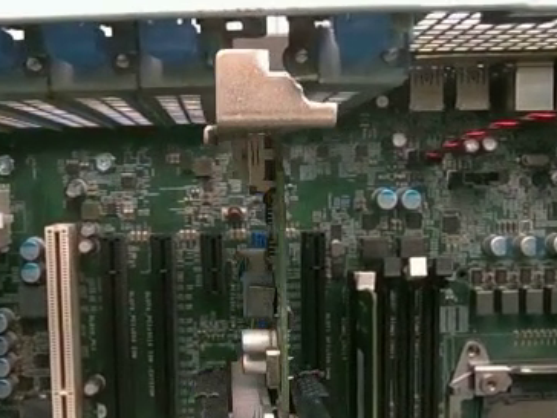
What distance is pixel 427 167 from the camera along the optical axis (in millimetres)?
253

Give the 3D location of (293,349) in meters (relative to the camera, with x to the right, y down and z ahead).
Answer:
(0.006, 0.058, 0.249)

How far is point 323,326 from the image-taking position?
0.805 feet

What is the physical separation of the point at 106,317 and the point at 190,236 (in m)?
0.05

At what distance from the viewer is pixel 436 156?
236 mm

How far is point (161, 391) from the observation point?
0.807 ft

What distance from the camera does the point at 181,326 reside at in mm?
247

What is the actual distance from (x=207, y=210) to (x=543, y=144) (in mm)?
141

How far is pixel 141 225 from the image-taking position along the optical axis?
0.800 ft

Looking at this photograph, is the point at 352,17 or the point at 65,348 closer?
the point at 352,17

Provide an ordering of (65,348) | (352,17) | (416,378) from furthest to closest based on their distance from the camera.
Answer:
(416,378) > (65,348) > (352,17)

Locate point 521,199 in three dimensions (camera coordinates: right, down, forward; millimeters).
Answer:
(100, -4, 258)

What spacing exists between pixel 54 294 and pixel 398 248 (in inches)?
5.49

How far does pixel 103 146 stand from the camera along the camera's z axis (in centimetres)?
24.1

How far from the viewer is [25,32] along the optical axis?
0.424 feet

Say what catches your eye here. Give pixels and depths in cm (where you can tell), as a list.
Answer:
- gpu (256, 346)
- green motherboard (502, 210): 25.7 cm

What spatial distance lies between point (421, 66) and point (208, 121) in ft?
0.27

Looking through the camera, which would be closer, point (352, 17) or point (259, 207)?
point (352, 17)
